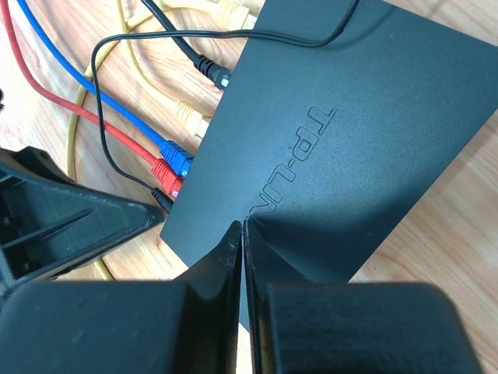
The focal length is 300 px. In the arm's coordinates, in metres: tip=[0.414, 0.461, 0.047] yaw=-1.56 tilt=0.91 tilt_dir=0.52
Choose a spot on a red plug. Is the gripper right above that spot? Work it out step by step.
Red plug: pixel (170, 181)
Spot straight below the gripper: (245, 225)
Gap right in the picture ≈ -0.062 m
Gap up in the picture ≈ 0.019 m
Picture right, in the arm's axes = (cos(yaw), sin(yaw)) = (cos(-1.56), sin(-1.56)) = (0.011, -1.000)
Picture up, in the arm's axes = (-sin(yaw), cos(yaw)) = (1.000, 0.011)
Move = gap right · picture right + gap up · picture up = -0.062 · (0.011, -1.000) + 0.019 · (1.000, 0.011) = (0.018, 0.062) m
New position = tip + move = (0.414, 0.461) + (0.018, 0.062) = (0.432, 0.523) m
Length of the move = √(0.018² + 0.062²) = 0.065 m
Lined up (within 0.02 m)? 0.065 ≥ 0.02, so no
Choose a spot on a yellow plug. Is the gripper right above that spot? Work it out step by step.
Yellow plug: pixel (196, 122)
Spot straight below the gripper: (245, 225)
Gap right in the picture ≈ -0.047 m
Gap up in the picture ≈ 0.056 m
Picture right, in the arm's axes = (cos(yaw), sin(yaw)) = (cos(-1.56), sin(-1.56)) = (0.011, -1.000)
Picture up, in the arm's axes = (-sin(yaw), cos(yaw)) = (1.000, 0.011)
Move = gap right · picture right + gap up · picture up = -0.047 · (0.011, -1.000) + 0.056 · (1.000, 0.011) = (0.055, 0.048) m
New position = tip + move = (0.414, 0.461) + (0.055, 0.048) = (0.469, 0.509) m
Length of the move = √(0.055² + 0.048²) = 0.073 m
Lined up (within 0.02 m)? 0.073 ≥ 0.02, so no
